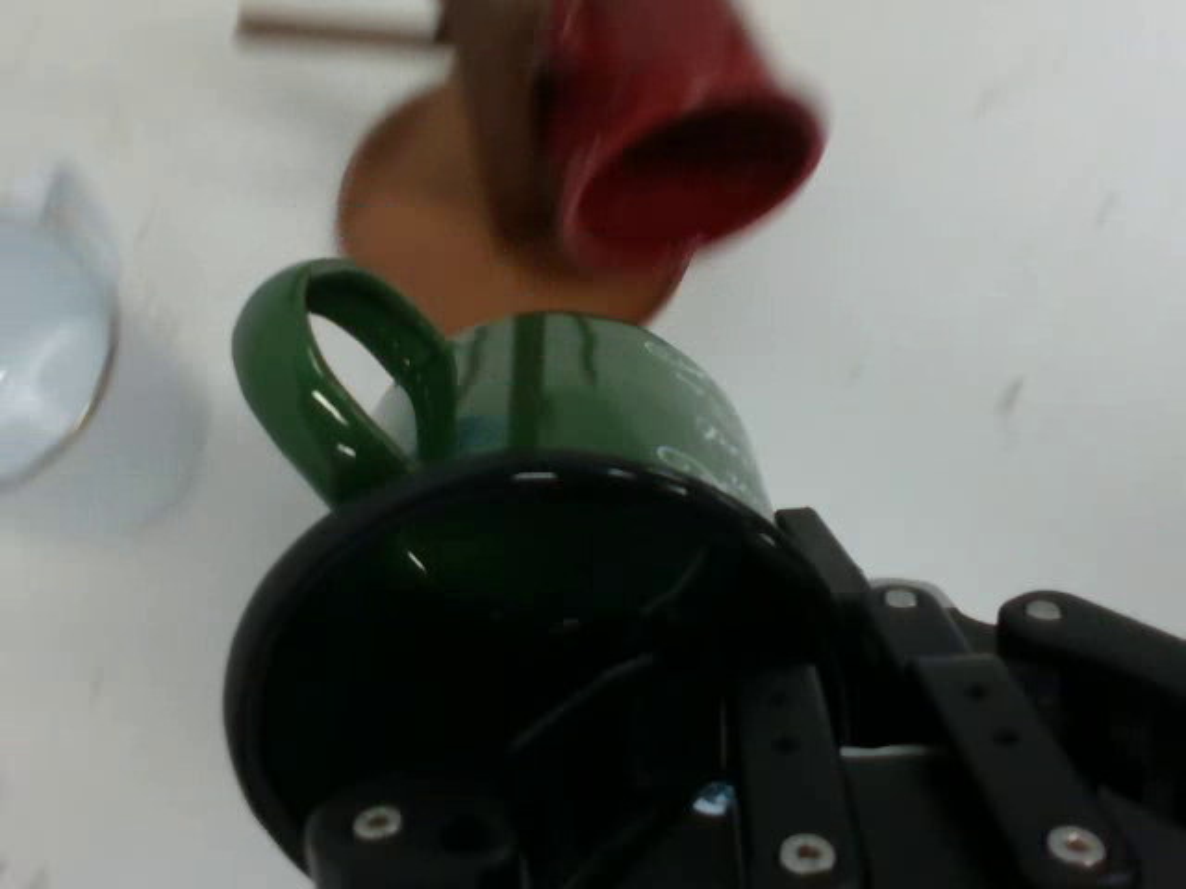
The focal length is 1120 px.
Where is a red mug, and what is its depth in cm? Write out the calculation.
Pixel: (677, 143)
Endpoints: (542, 134), (823, 134)
Span in pixels = 823 − 542 = 281 px
Actual span ≈ 9.6 cm
Depth = focal length × actual span / span in pixels = 1120 × 9.6 / 281 = 38.3 cm
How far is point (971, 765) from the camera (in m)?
0.106
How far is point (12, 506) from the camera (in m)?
0.450
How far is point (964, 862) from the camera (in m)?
0.101
